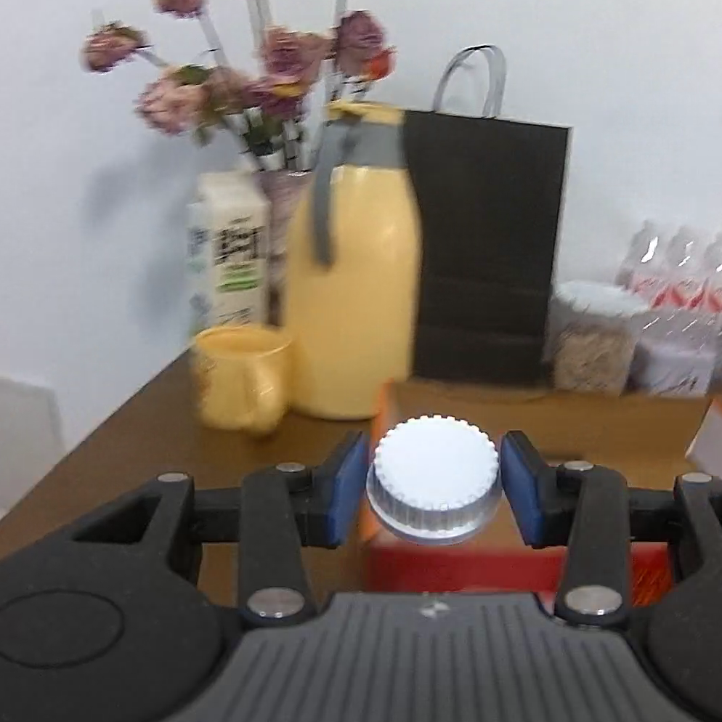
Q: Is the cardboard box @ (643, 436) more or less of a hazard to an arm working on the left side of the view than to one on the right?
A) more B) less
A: B)
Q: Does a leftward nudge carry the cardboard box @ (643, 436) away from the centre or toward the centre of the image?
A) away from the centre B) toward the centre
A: B)
